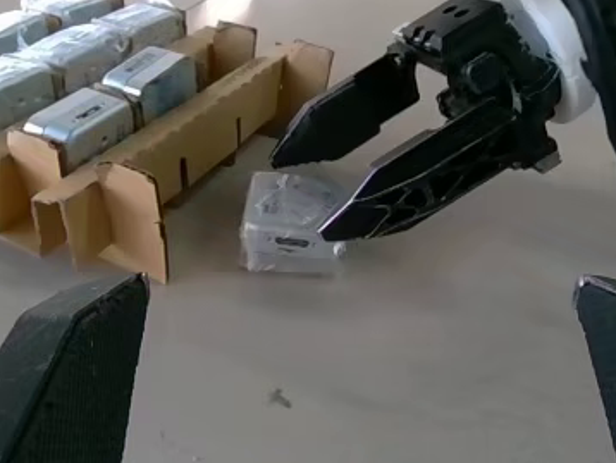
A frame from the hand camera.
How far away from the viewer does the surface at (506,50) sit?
24.5 centimeters.
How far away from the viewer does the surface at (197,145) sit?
30.1 centimeters.
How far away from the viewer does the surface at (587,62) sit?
23.4 centimeters.
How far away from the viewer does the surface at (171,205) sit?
30.6 centimeters.
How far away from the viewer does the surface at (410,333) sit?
24.8 centimeters.
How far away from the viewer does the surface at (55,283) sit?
25.9 centimeters.
